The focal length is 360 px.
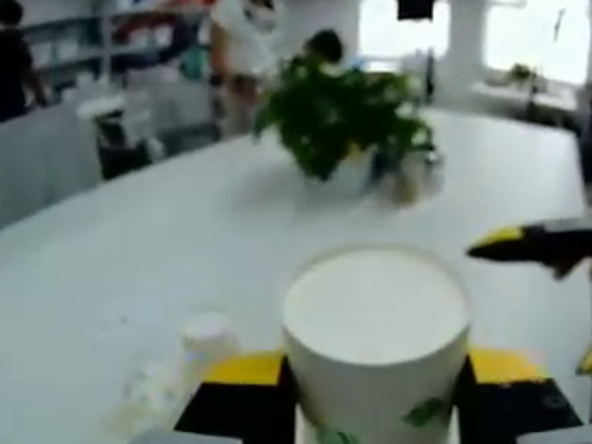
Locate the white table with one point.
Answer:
[40,325]

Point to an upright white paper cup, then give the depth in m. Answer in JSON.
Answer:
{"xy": [372, 366], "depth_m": 0.074}

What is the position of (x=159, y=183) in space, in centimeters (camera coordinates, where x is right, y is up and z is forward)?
(-38.6, 10.0, 96.8)

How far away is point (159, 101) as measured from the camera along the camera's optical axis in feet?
8.382

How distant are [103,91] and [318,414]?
5.172 meters

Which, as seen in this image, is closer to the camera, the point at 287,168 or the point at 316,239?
the point at 316,239

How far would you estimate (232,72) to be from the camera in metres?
1.420

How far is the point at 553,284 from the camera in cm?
48.2

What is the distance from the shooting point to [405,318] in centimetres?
8.5

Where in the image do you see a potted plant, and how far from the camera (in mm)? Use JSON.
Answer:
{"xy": [336, 115], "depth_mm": 679}

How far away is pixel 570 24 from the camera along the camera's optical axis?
3.272 m

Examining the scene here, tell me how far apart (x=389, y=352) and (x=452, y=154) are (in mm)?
1160

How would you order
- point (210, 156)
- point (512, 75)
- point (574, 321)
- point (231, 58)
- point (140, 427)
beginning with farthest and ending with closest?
point (512, 75) > point (231, 58) > point (210, 156) > point (574, 321) > point (140, 427)

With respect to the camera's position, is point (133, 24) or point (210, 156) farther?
point (133, 24)

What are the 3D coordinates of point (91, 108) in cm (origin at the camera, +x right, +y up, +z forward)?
(-178.4, 89.6, 263.1)

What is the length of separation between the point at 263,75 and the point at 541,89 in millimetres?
2784

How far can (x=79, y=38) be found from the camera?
3724mm

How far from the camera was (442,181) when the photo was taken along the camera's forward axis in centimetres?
84.1

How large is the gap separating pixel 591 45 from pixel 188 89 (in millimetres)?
4879

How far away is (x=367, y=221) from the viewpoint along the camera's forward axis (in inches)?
28.59
